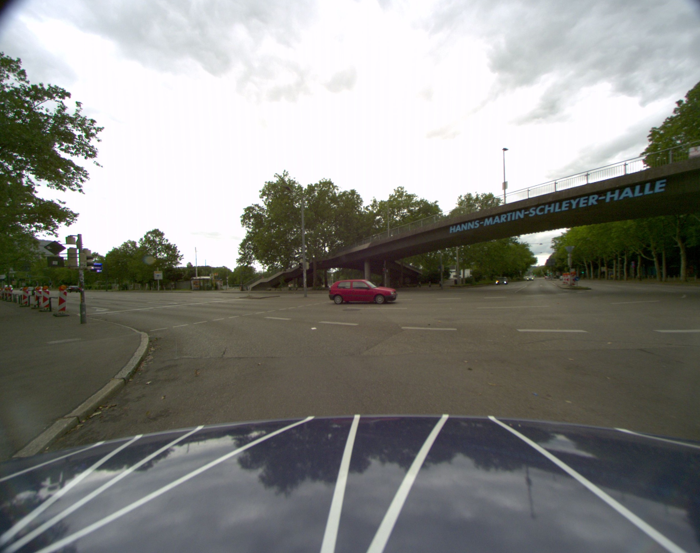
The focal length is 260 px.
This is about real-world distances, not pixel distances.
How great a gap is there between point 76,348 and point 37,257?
5692 centimetres

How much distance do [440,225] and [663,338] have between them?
19207mm

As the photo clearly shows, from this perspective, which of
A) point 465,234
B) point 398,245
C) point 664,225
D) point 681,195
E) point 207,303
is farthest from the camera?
point 664,225

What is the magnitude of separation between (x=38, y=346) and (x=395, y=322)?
10093mm

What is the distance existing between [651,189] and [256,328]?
68.7ft

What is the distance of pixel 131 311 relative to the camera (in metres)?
16.5

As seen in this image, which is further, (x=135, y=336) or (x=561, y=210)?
(x=561, y=210)

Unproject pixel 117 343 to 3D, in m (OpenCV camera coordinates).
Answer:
(-6.14, 1.78, 7.09)

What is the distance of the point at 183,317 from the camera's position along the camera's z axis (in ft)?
42.3

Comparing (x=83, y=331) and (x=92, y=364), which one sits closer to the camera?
(x=92, y=364)

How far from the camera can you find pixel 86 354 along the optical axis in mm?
5995

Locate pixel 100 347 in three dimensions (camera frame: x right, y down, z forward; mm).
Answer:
(-6192, 1784, 6672)

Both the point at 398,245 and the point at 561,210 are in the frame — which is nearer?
the point at 561,210

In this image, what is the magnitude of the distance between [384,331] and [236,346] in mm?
3942

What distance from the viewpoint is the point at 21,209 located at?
89.6 feet

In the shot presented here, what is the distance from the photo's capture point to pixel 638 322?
712cm

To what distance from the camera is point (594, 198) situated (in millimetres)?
15037

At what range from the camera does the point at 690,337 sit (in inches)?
213

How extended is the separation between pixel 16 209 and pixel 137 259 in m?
40.6

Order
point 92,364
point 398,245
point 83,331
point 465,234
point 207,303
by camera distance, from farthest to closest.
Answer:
point 398,245, point 465,234, point 207,303, point 83,331, point 92,364

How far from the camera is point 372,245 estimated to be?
32065mm

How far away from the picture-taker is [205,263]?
56.6m

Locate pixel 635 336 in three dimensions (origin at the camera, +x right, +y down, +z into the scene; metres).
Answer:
(6.47, 1.37, 5.65)
